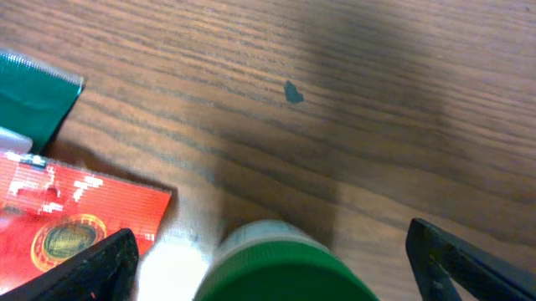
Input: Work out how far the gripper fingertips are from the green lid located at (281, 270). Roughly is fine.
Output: 0.02 m
